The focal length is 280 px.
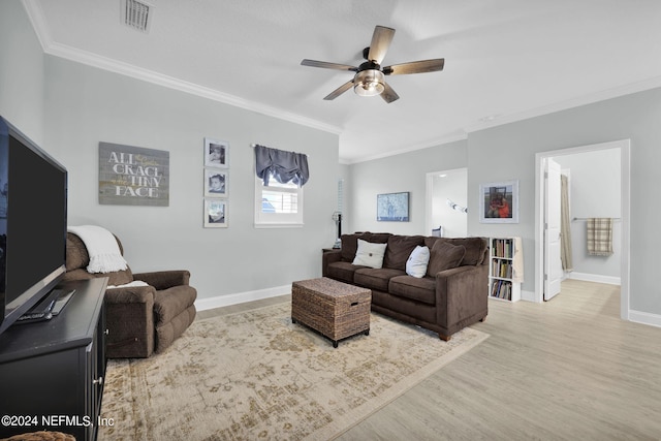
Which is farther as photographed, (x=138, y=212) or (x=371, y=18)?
(x=138, y=212)

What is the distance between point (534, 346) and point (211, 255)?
11.8 feet

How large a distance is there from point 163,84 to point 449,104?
3.59 m

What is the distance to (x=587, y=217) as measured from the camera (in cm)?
548

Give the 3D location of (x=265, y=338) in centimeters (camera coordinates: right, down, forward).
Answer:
(-61, 111, 267)

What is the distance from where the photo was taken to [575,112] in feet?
12.0

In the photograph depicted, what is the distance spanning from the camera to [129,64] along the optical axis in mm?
2967

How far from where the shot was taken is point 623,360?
2.31m

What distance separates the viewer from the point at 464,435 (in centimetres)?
151

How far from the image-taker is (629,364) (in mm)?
2260

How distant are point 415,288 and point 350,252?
155 cm

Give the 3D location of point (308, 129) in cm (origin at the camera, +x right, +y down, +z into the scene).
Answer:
(-36, -148, 461)

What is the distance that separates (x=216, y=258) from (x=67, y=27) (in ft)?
8.44

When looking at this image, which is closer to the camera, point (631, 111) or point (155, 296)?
point (155, 296)

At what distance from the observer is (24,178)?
46.7 inches

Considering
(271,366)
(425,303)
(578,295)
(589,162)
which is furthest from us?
(589,162)

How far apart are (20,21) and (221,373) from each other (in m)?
2.94

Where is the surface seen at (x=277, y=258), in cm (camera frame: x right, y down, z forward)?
(-79, 57, 423)

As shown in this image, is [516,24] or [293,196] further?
[293,196]

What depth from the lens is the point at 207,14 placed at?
2219 millimetres

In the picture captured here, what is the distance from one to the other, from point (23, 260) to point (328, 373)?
71.7 inches

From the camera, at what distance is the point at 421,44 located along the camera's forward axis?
8.31 ft

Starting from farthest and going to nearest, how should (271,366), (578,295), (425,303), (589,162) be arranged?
(589,162) > (578,295) > (425,303) > (271,366)
